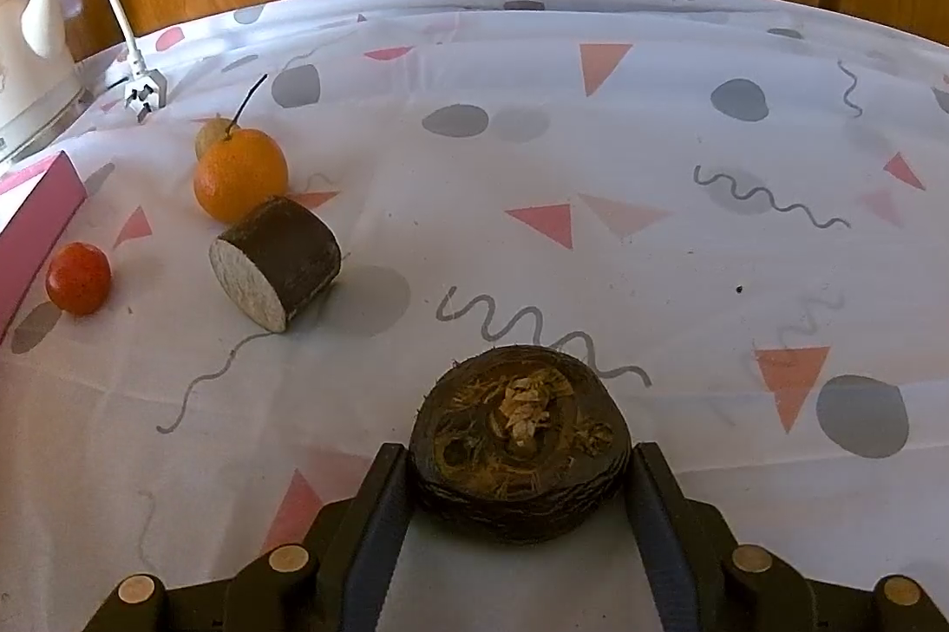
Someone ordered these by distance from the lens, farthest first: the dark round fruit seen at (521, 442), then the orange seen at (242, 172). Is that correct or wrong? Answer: Wrong.
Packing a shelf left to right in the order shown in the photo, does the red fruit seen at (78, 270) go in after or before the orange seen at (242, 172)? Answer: Before.
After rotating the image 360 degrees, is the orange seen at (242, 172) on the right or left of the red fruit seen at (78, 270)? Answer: Right.
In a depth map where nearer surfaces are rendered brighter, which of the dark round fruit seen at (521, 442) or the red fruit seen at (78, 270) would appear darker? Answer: The red fruit.
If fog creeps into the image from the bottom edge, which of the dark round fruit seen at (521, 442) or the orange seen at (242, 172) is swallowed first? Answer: The dark round fruit.
